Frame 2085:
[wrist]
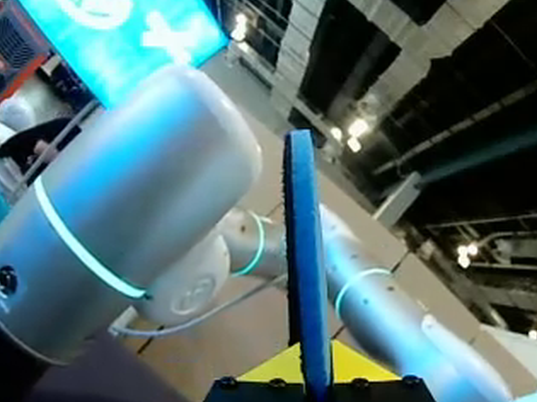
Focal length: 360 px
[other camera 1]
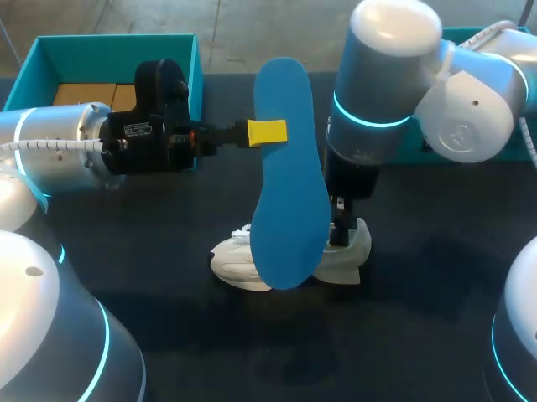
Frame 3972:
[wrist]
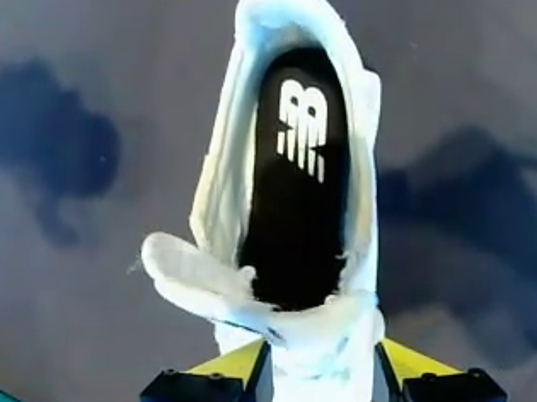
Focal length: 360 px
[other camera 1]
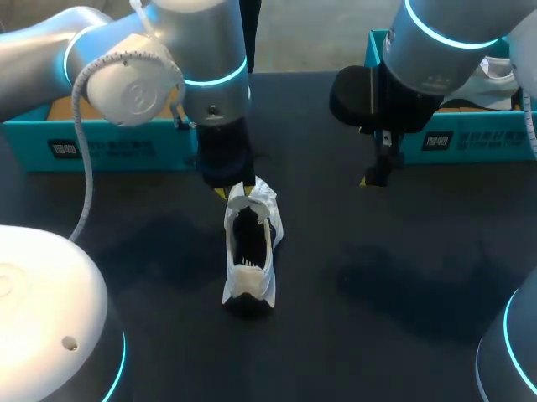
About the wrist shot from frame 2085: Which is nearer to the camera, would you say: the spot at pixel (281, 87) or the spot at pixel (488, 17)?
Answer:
The spot at pixel (488, 17) is closer.
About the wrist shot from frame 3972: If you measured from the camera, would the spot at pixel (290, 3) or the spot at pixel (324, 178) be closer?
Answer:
Looks like the spot at pixel (290, 3).
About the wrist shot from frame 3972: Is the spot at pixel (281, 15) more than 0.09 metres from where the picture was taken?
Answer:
yes
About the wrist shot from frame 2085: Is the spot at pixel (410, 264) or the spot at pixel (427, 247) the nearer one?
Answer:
I'd say the spot at pixel (410, 264).
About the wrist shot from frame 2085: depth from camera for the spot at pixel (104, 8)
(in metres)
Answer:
The spot at pixel (104, 8) sits about 1.25 metres away.
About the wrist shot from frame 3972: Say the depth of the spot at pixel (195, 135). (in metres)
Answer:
Estimated at 0.27 metres.
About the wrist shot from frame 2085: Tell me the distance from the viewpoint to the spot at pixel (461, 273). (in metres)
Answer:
It's about 8.50 metres away.
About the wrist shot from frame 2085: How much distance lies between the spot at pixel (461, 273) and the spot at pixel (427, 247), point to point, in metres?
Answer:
Estimated: 1.22 metres.
